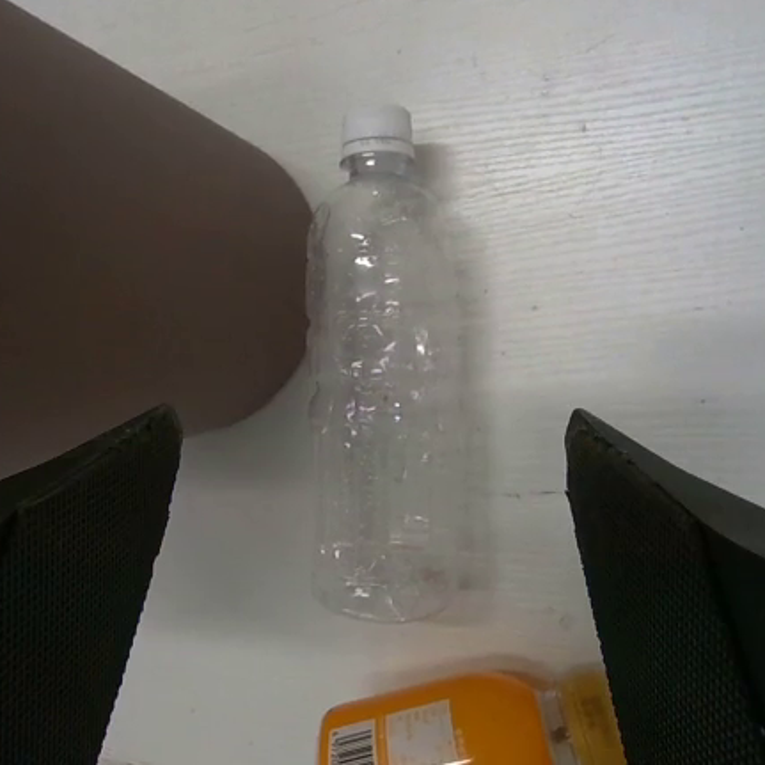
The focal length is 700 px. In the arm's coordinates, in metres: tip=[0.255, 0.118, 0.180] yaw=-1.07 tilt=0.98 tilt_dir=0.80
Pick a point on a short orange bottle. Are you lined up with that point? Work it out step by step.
Short orange bottle: pixel (476, 719)
Spot straight below the gripper: (536, 399)
Error right in the picture ≈ -0.013 m
Error up in the picture ≈ -0.122 m
Picture right, in the arm's axes = (cos(yaw), sin(yaw)) = (cos(-1.07), sin(-1.07)) = (0.480, -0.877)
Picture up, in the arm's axes = (-sin(yaw), cos(yaw)) = (0.877, 0.480)
Move = error right × picture right + error up × picture up = -0.013 × (0.480, -0.877) + (-0.122) × (0.877, 0.480) = (-0.113, -0.047) m
Goal = tip + move = (0.255, 0.118) + (-0.113, -0.047) = (0.142, 0.071) m
Length of the move = √((-0.113)² + (-0.047)²) = 0.122 m
Lined up (within 0.02 m)? 0.122 ≥ 0.02, so no
